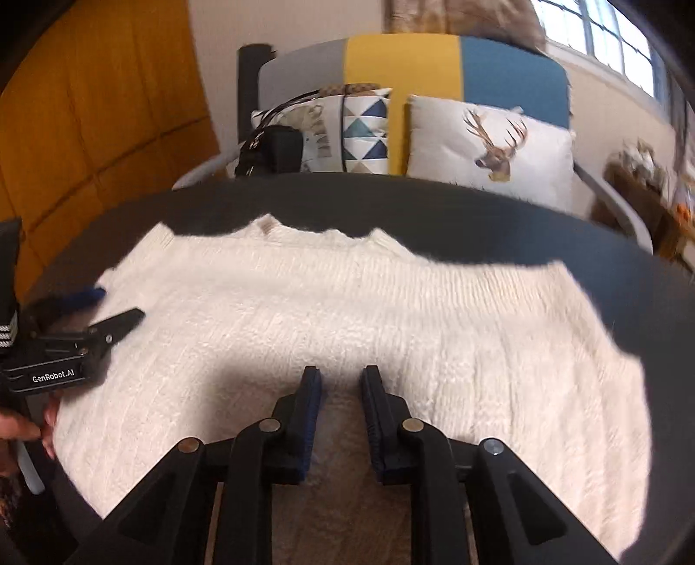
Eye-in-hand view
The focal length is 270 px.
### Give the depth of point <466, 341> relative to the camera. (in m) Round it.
~0.13 meters

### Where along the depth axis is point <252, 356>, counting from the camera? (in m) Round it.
~0.13 meters

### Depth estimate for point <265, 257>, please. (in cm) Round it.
~20 centimeters

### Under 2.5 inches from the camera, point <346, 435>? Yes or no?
no

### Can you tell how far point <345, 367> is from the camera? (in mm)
~126 millimeters

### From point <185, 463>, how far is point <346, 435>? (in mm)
~67 millimeters

